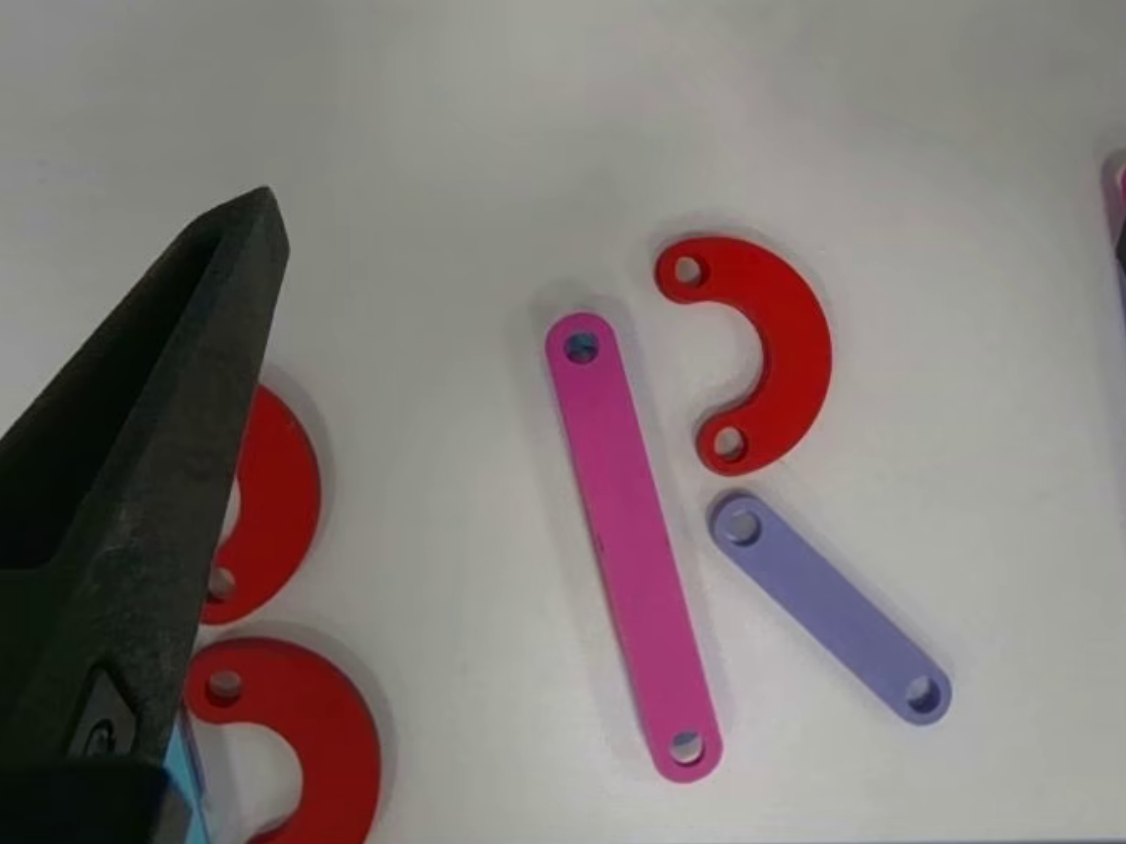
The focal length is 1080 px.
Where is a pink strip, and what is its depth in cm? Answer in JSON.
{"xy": [605, 438], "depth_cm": 29.8}
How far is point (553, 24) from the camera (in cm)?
31.7
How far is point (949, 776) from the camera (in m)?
0.311
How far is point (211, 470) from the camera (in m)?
0.098
